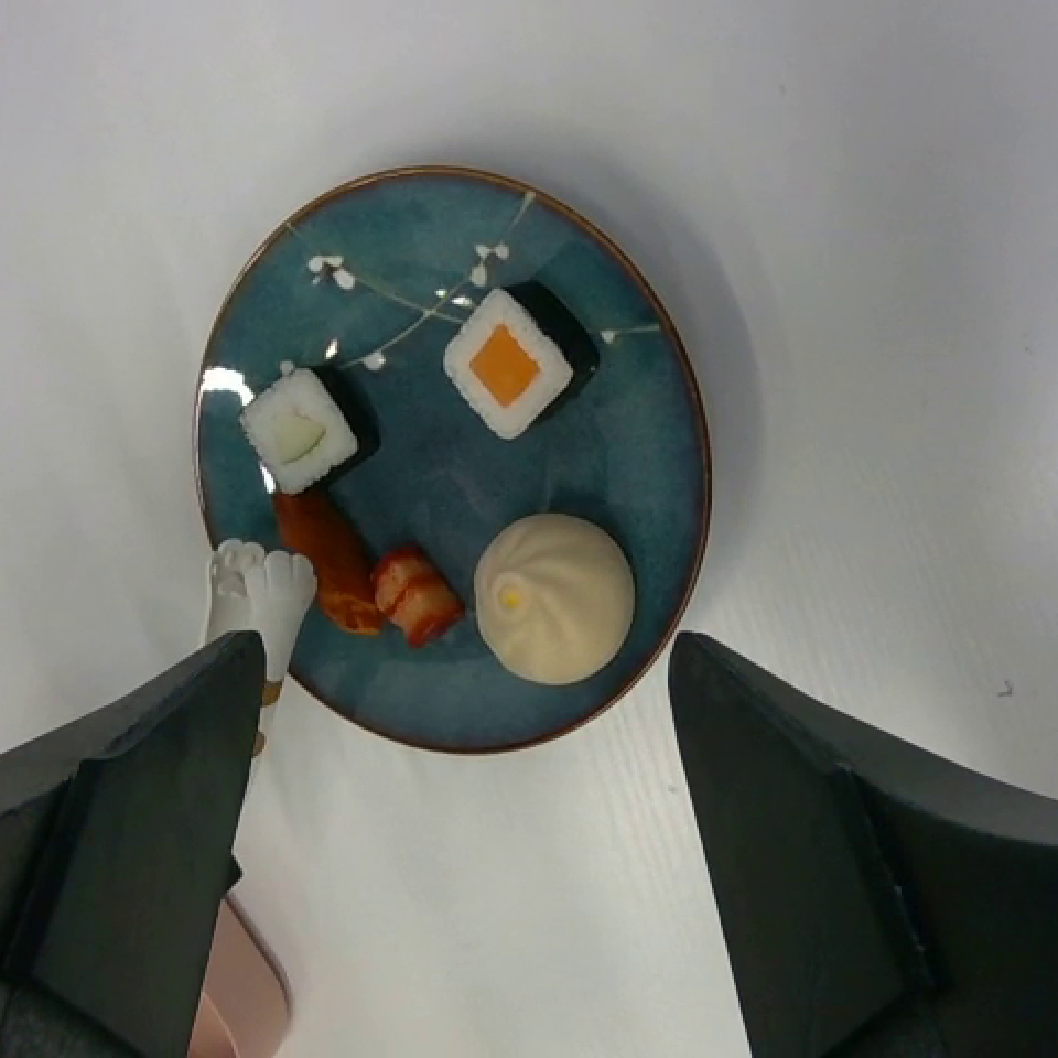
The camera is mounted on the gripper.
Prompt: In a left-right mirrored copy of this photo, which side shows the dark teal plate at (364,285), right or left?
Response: Right

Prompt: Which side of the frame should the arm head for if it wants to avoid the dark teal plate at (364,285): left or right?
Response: Right

